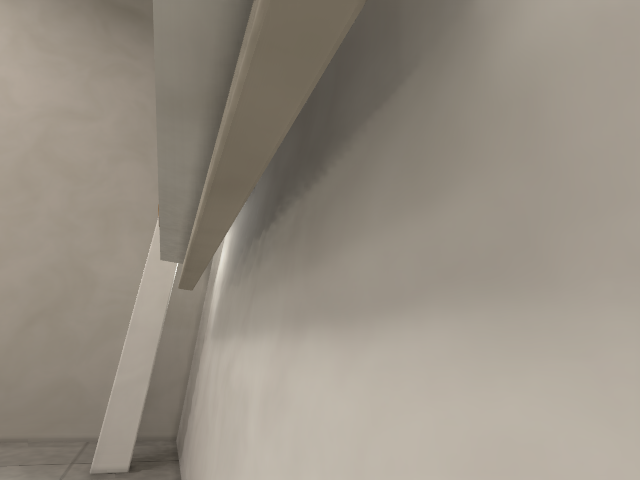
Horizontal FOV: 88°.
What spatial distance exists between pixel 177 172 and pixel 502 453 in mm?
878

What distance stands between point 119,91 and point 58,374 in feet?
7.568

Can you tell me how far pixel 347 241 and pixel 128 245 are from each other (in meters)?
2.583

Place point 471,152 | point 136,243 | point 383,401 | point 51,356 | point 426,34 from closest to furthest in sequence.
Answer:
point 471,152
point 383,401
point 426,34
point 51,356
point 136,243

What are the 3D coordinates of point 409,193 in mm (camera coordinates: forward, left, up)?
(419, -113, 59)

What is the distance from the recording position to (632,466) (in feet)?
0.585

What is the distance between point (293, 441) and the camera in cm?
57.7

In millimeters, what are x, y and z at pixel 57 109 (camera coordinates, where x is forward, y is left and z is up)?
(2658, 2107, 1048)

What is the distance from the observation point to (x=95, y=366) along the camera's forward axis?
7.626 ft

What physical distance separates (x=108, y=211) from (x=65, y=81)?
1.176m

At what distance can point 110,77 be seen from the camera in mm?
2901

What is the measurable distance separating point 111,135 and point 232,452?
280.1cm

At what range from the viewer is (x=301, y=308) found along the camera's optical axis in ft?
2.223

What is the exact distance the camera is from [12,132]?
2.489 meters

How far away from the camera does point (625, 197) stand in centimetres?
20.7

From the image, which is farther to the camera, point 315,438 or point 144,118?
point 144,118

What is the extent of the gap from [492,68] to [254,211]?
120.0 cm

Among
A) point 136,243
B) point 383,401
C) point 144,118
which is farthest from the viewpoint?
point 144,118

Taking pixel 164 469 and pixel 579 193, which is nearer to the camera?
pixel 579 193

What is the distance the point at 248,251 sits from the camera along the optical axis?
1368mm

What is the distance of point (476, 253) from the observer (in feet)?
0.995

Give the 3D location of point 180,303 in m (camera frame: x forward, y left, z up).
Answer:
(2.656, 1.119, -0.509)
